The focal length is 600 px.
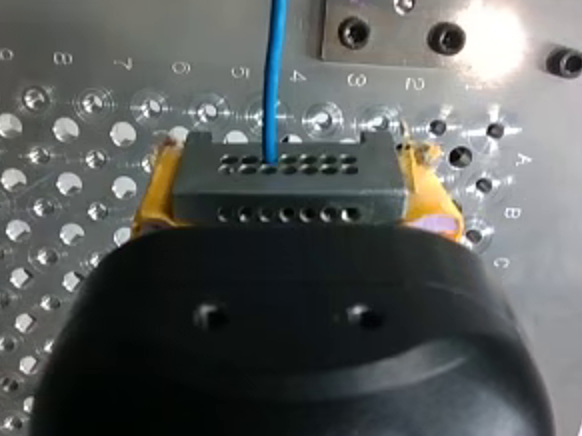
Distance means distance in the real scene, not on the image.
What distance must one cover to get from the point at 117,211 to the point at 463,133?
12.9cm

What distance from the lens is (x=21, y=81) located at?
0.205 metres

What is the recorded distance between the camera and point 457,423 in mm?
63

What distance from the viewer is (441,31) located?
0.640 ft

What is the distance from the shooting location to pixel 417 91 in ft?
0.685

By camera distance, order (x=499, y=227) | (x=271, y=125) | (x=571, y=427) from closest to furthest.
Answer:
(x=271, y=125) < (x=499, y=227) < (x=571, y=427)

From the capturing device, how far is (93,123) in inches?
8.28

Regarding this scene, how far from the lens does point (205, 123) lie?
0.693 feet

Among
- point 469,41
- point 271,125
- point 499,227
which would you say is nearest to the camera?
point 271,125

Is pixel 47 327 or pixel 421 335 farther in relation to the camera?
pixel 47 327

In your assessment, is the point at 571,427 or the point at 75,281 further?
the point at 571,427

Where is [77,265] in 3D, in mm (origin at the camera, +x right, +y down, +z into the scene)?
(-83, 18, 230)

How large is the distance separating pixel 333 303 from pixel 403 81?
15.2 cm

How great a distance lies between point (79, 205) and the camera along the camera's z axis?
22.1 cm

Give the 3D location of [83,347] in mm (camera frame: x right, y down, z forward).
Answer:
(-24, 15, 68)

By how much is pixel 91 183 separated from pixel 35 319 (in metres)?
0.064

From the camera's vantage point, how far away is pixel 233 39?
0.202 metres

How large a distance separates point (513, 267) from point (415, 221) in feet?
0.446

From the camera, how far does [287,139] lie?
21.6 centimetres

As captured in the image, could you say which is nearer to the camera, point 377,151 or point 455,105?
point 377,151

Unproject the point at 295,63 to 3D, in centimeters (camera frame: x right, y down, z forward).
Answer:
(0.1, -5.3, 20.5)

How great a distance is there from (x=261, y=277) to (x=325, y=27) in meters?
0.143
